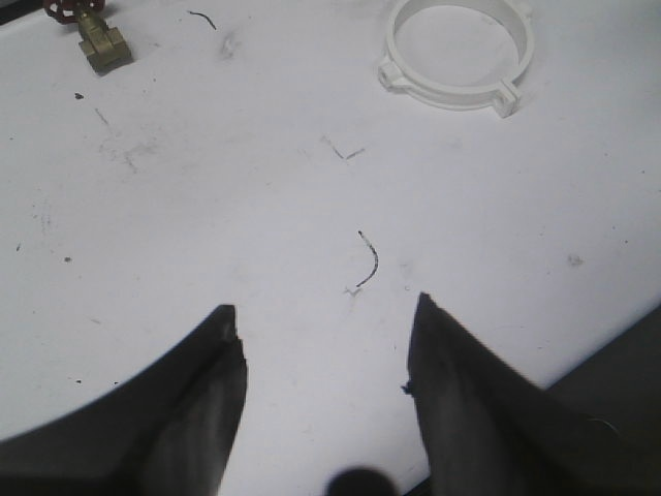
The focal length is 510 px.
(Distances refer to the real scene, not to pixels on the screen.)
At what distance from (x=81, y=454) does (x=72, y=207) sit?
0.353 metres

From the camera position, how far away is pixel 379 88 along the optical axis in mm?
418

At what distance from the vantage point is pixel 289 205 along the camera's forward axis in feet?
1.223

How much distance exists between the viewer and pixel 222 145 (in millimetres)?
396

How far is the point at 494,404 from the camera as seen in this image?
78 millimetres

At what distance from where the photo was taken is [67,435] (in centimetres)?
6.7

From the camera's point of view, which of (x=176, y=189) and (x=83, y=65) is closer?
(x=176, y=189)

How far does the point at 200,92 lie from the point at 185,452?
1.239ft

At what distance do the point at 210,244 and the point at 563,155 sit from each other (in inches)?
10.70

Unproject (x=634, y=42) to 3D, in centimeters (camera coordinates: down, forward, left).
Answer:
(-15.5, 43.4, -25.8)

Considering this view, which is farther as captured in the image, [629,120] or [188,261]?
[629,120]

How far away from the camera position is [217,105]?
0.412 metres

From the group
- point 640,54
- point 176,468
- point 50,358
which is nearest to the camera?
point 176,468

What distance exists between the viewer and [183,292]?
13.58 inches

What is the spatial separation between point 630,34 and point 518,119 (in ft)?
0.457

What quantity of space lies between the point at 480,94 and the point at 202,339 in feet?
1.144

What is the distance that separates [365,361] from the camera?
12.74 inches

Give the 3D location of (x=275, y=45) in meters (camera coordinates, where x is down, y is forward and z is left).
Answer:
(-0.154, 0.438, 0.048)

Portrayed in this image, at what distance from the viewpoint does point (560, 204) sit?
0.369m

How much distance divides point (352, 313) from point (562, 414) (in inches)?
10.41

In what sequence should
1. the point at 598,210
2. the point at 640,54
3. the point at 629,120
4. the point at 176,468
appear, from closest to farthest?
the point at 176,468, the point at 598,210, the point at 629,120, the point at 640,54

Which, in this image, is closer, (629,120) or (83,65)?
(629,120)

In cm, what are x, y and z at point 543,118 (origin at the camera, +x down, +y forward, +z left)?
(-8.4, 40.2, -16.8)
